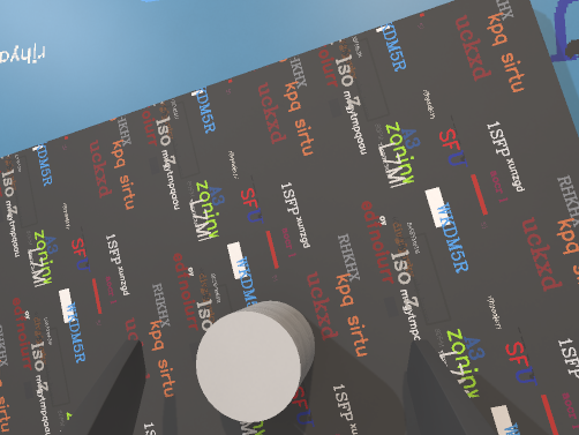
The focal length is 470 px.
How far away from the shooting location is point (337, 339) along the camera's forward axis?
136mm

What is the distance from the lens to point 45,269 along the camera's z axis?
15.5 centimetres

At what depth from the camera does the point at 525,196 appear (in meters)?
0.131

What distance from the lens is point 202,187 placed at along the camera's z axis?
0.483ft

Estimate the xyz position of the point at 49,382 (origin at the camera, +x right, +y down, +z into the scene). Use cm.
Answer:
(-8.0, 5.5, 15.1)

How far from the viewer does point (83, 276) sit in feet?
0.499

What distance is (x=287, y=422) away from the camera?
137mm

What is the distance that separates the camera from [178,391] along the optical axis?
0.143 m

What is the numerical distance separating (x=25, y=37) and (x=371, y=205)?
0.149 m

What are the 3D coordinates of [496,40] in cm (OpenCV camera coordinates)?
(5.9, -5.0, 13.5)

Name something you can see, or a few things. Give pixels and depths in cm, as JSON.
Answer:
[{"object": "cylinder", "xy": [255, 360], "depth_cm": 11.2}, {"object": "book", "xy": [318, 219], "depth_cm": 14.0}]

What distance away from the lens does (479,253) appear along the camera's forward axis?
13.1 centimetres

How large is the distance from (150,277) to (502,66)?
122mm

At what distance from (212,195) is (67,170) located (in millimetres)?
54
